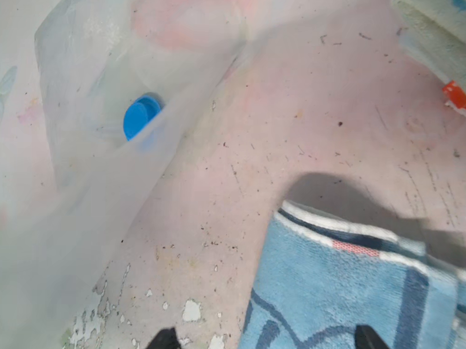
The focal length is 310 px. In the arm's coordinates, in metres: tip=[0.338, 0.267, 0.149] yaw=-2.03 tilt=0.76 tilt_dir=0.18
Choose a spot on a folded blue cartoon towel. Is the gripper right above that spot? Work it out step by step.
Folded blue cartoon towel: at (351, 308)
Where the gripper would land: (348, 274)
Gap right in the picture ~ 0.001 m
Gap up in the picture ~ -0.020 m
Picture right, in the arm's axes = (cos(yaw), sin(yaw)) = (cos(-2.03), sin(-2.03)) = (-0.443, -0.896)
Picture up, in the arm's axes = (-sin(yaw), cos(yaw)) = (0.896, -0.443)
Move = gap right * picture right + gap up * picture up = 0.001 * (-0.443, -0.896) + (-0.020) * (0.896, -0.443) = (-0.018, 0.008) m
Goal = tip + move = (0.338, 0.267) + (-0.018, 0.008) = (0.320, 0.275) m
Length of the move = sqrt((-0.018)**2 + 0.008**2) = 0.01970 m
Lined up (within 0.02 m)? 0.01970 < 0.02, so yes
